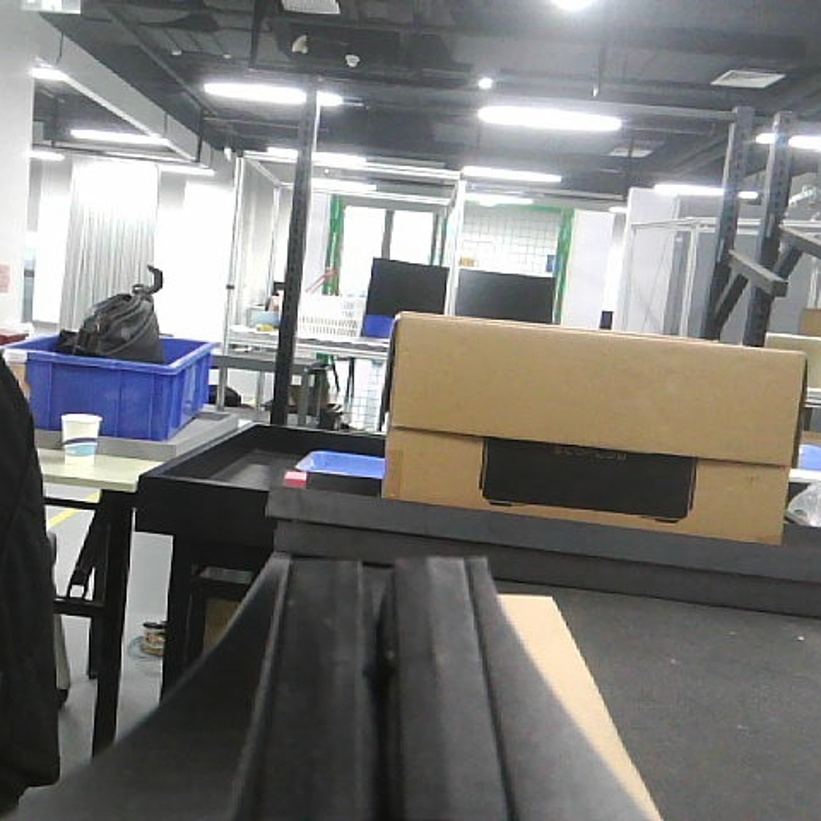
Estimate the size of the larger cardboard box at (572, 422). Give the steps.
Real span ≈ 46.6 cm
Edges: (390, 401), (794, 448)
Span in the image = sqrt((794 - 390)^2 + (448 - 401)^2) = 407 px
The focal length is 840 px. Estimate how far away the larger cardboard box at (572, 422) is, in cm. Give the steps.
Distance = focal length * real span / span in the image = 840 * 46.6 / 407 = 96.2 cm
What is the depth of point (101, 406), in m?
1.66
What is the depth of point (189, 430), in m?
1.81
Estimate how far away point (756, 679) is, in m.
0.77
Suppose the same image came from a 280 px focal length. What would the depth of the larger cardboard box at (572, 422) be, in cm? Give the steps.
Distance = focal length * real span / span in the image = 280 * 46.6 / 407 = 32.1 cm
